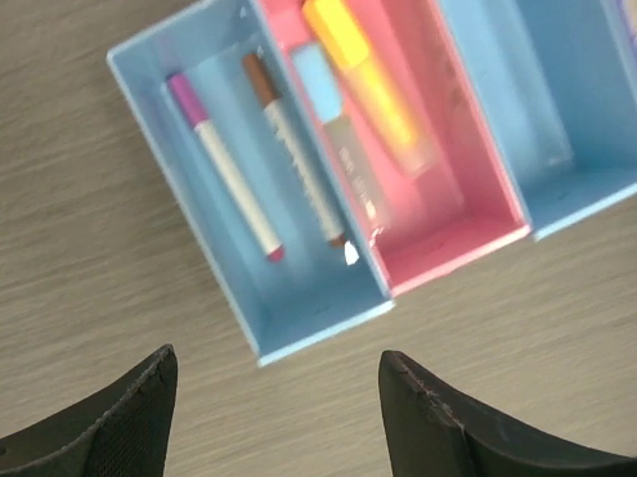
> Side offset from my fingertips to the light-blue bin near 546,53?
Right: 15.1 centimetres
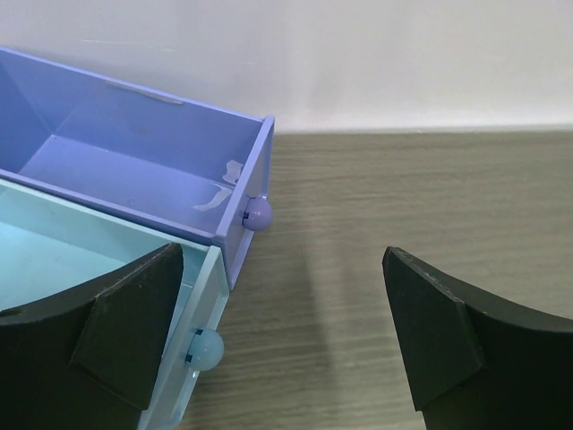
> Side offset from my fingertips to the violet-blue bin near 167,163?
Left: 8.0 centimetres
